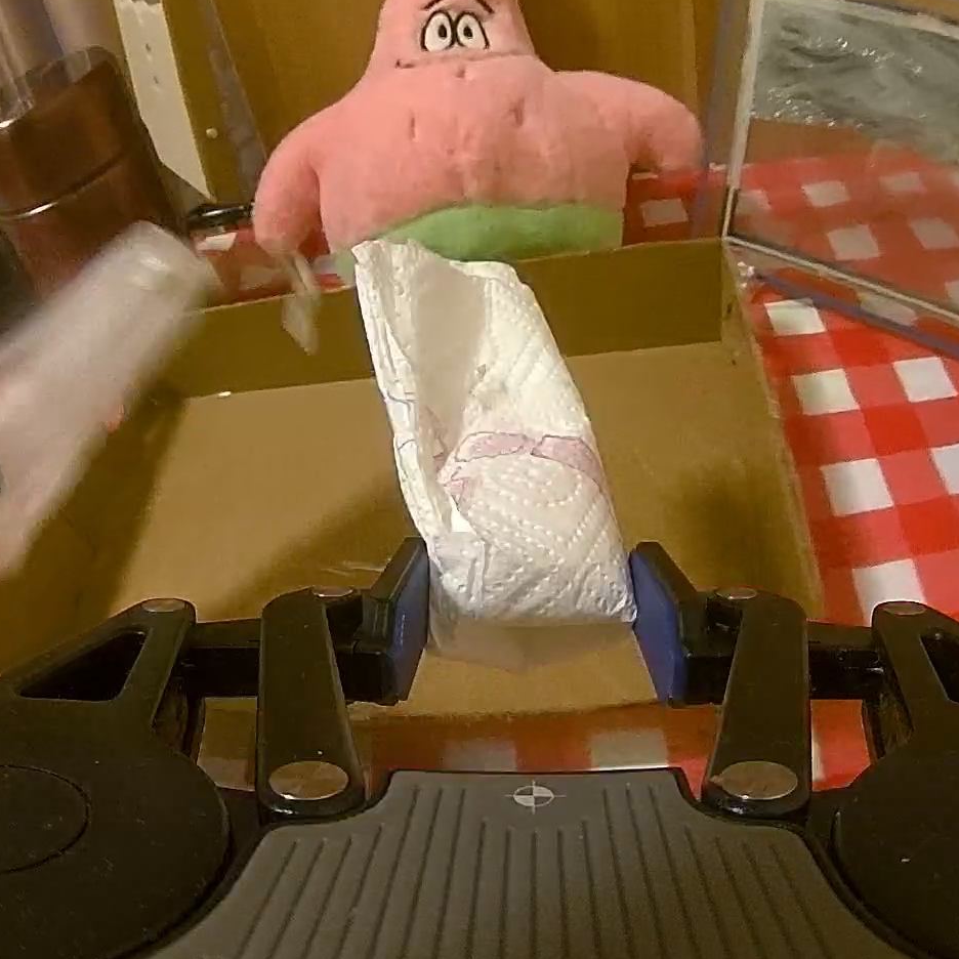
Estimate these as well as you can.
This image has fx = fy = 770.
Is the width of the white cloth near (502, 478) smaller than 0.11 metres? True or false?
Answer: True.
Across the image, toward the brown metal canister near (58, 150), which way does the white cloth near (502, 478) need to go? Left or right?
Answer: Left.
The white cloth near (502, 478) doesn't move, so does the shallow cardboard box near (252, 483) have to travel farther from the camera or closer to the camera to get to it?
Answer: Closer.
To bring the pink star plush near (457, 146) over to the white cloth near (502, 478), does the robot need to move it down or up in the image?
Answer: Down.
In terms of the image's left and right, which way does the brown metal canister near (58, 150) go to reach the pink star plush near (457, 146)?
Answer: Right.
